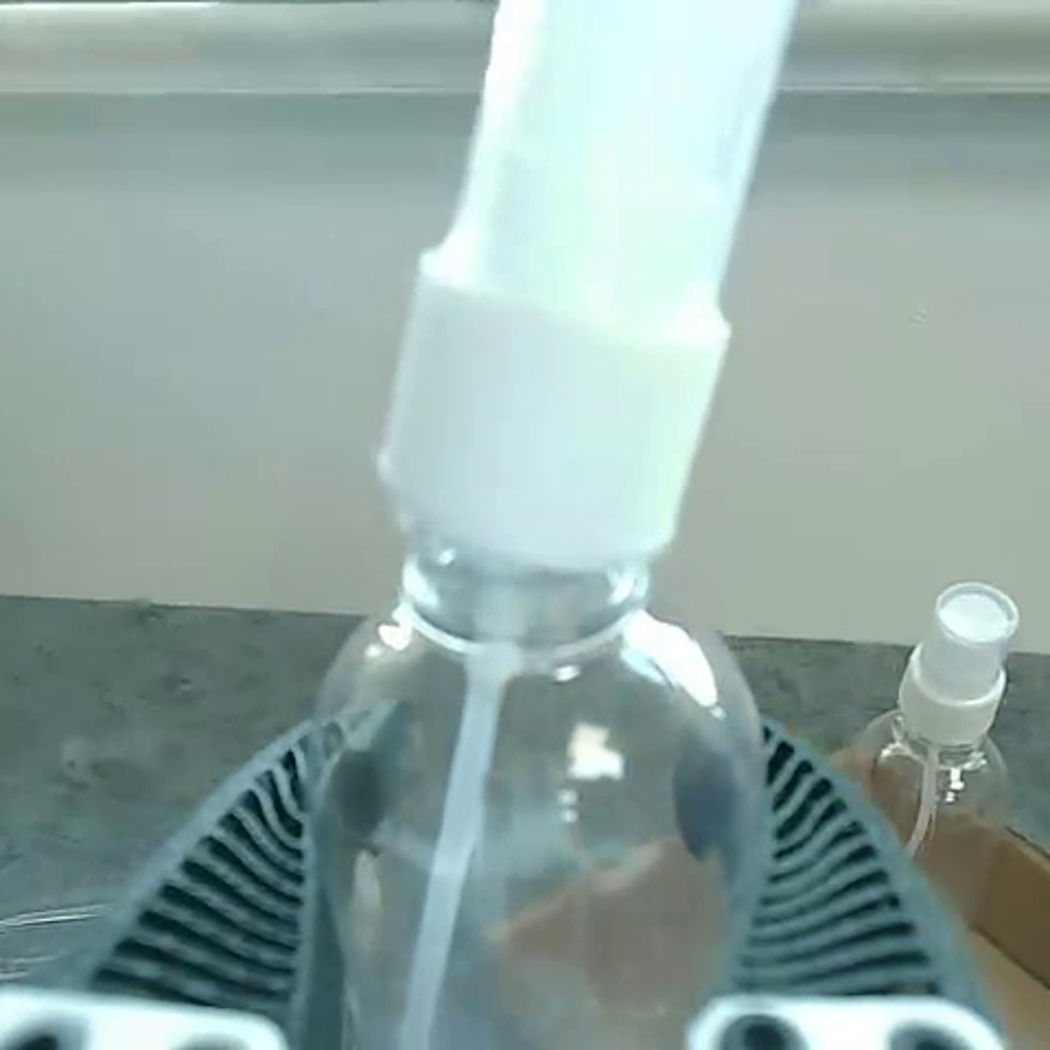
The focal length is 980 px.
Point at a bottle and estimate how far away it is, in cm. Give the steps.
Location: (924, 760)
Edges: (850, 746), (998, 753)
Size in pixels = sqrt((998 - 850)^2 + (753 - 746)^2) = 148 px
Physical size: about 3.8 cm
Depth = focal length * physical size / size in pixels = 980 * 3.8 / 148 = 25.2 cm
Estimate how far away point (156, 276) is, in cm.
41.6
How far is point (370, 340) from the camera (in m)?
0.42
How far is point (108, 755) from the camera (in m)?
0.40
